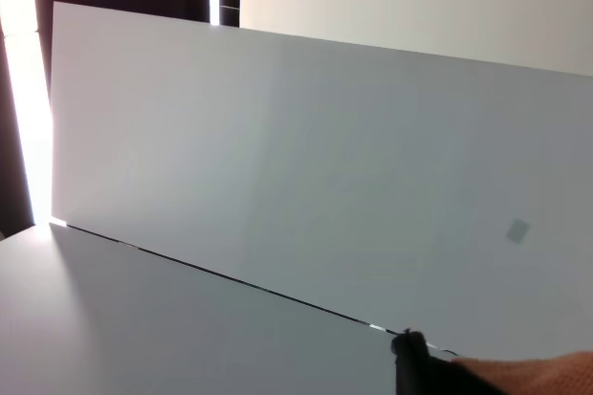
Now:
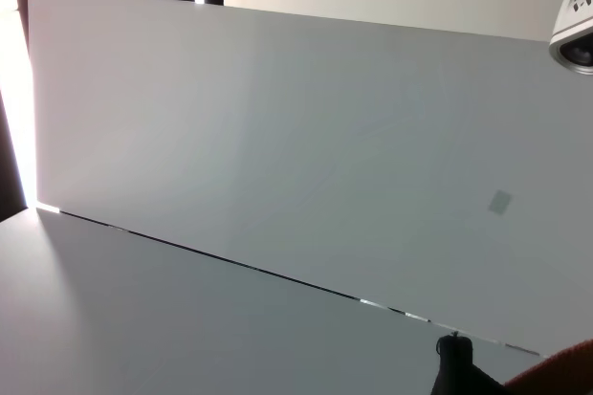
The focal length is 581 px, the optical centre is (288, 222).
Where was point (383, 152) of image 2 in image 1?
[398, 177]
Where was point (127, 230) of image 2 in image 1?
[138, 247]
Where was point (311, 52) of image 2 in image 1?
[330, 76]
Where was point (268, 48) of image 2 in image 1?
[287, 71]
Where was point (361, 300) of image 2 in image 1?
[370, 325]
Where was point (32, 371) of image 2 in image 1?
[39, 385]
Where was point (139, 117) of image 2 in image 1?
[156, 135]
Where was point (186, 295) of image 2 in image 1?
[196, 314]
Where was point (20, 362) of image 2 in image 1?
[27, 375]
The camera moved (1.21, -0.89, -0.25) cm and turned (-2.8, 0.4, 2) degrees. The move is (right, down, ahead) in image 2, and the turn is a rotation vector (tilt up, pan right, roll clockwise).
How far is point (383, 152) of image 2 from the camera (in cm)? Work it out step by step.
Match in image 1: (398, 177)
Lens distortion: small
Corrected for the turn = (398, 177) rotated by (2.8, -0.4, -2) degrees = (392, 145)
Shift in x = 392 − 383 = 9 px, too small to triangulate
Depth ≈ 75.0 cm
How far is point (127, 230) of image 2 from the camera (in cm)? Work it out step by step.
Match in image 1: (138, 247)
Lens distortion: small
Corrected for the turn = (138, 247) rotated by (2.8, -0.4, -2) degrees = (134, 224)
Shift in x = 134 − 127 = 7 px, too small to triangulate
Depth ≈ 97.9 cm
